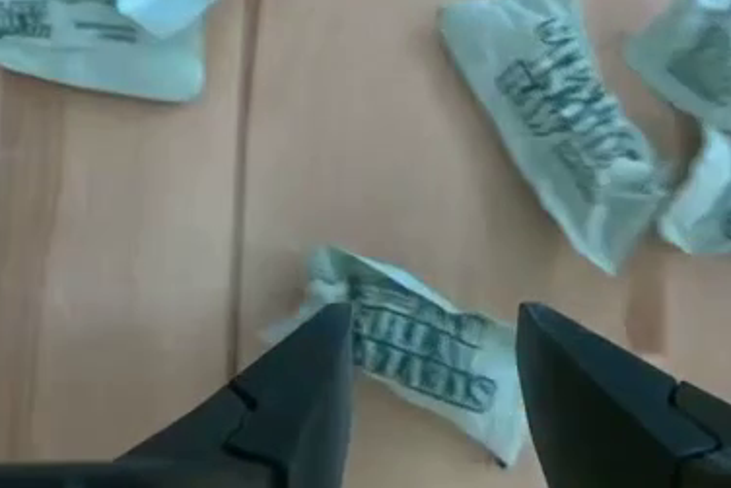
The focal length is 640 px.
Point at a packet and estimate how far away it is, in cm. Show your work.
Pixel: (516, 35)
Endpoints: (508, 150), (614, 97)
Span in pixels = sqrt((614 - 508)^2 + (150 - 97)^2) = 119 px
Physical span ≈ 2.3 cm
Depth = focal length * physical span / span in pixels = 640 * 2.3 / 119 = 12.4 cm
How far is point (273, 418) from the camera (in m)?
0.07
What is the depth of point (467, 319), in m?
0.12
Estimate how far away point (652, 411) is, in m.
0.07
